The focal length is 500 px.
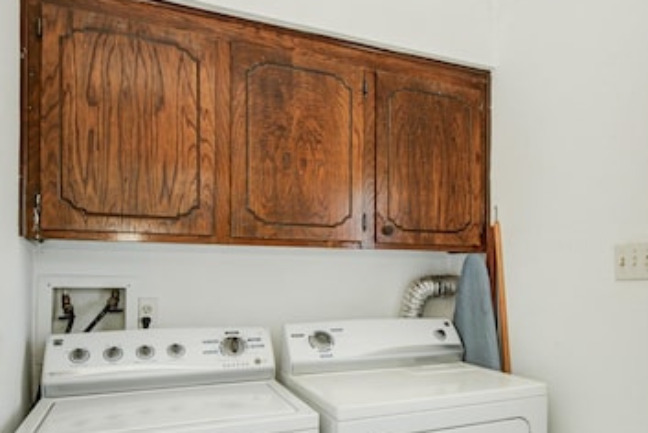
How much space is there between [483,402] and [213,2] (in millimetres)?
1599

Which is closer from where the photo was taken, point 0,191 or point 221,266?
point 0,191

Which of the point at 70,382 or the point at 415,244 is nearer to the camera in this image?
the point at 70,382

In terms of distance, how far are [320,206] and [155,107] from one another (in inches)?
24.5

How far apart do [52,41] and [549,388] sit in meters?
1.99

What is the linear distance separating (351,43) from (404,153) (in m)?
0.46

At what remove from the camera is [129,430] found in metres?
1.27

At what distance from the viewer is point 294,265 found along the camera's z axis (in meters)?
2.17

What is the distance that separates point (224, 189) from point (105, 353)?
2.19 feet

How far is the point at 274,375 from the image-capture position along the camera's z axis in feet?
6.17

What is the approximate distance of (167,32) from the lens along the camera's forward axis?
6.05ft

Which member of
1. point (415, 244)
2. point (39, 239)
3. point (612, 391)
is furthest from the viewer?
point (415, 244)

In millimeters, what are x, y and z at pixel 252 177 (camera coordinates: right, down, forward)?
(-235, -128, 1871)

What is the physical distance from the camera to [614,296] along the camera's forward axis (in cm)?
144

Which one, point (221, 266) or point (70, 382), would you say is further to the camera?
point (221, 266)

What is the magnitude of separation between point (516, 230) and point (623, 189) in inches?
21.4

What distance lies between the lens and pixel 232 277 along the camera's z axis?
2095mm

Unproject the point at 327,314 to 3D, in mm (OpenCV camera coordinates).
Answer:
(29, 439, 2174)

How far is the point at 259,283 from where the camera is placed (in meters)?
2.12

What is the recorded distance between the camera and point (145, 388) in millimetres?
1724

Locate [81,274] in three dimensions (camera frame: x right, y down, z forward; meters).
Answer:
(-0.84, 0.22, 1.95)

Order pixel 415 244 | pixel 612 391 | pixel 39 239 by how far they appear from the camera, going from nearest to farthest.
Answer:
pixel 612 391 → pixel 39 239 → pixel 415 244

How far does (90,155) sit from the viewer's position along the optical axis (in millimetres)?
1721
